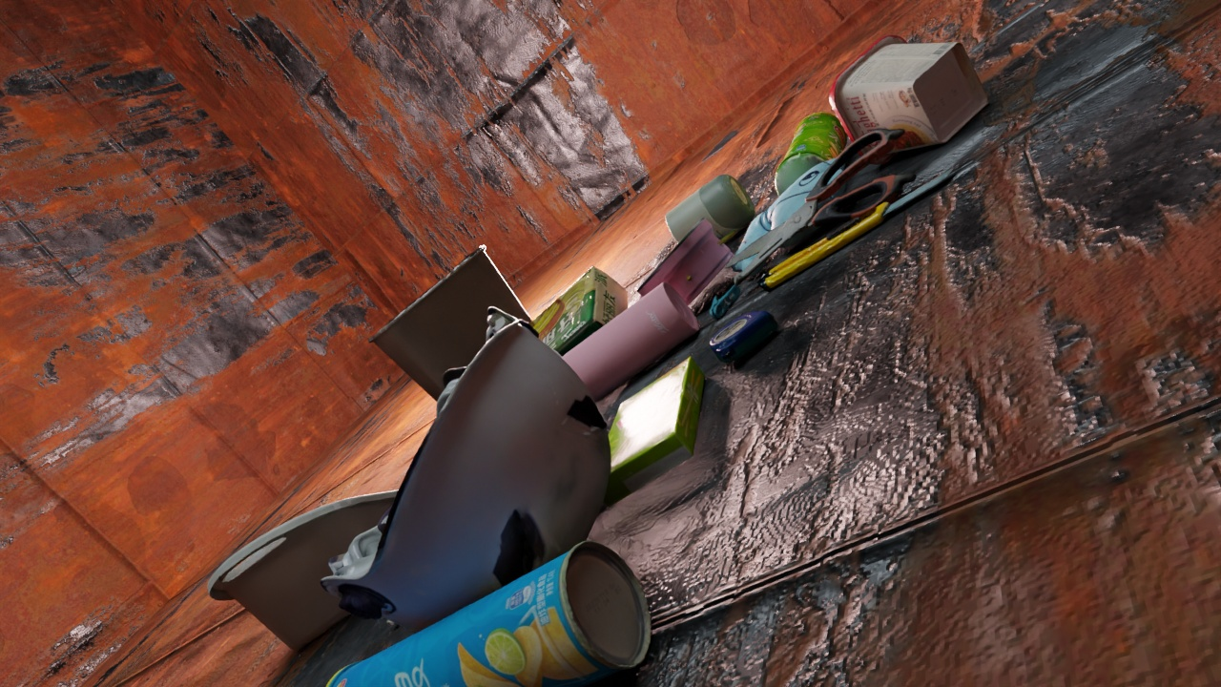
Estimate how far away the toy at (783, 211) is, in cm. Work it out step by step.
Opposite edges: (735, 252), (837, 159)
Real size across the line of sight ≈ 15.3 cm
Apparent size = √((837 − 735)² + (252 − 159)²) = 138 px
Focal length ≈ 880 px
Distance = focal length × real size ÷ apparent size = 880 × 15.3 ÷ 138 = 97.6 cm
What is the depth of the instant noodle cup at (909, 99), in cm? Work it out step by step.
Opposite edges: (830, 95), (987, 95)
Real size across the line of sight ≈ 16.7 cm
Apparent size = 987 − 830 = 157 px
Distance = focal length × real size ÷ apparent size = 880 × 16.7 ÷ 157 = 93.6 cm
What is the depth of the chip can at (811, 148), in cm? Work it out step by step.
Opposite edges: (773, 180), (845, 131)
Real size across the line of sight ≈ 11.0 cm
Apparent size = √((845 − 773)² + (180 − 131)²) = 87 px
Distance = focal length × real size ÷ apparent size = 880 × 11.0 ÷ 87 = 111.3 cm
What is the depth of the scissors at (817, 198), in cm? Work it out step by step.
Opposite edges: (734, 279), (895, 130)
Real size across the line of sight ≈ 22.4 cm
Apparent size = √((895 − 734)² + (279 − 130)²) = 219 px
Distance = focal length × real size ÷ apparent size = 880 × 22.4 ÷ 219 = 90.0 cm
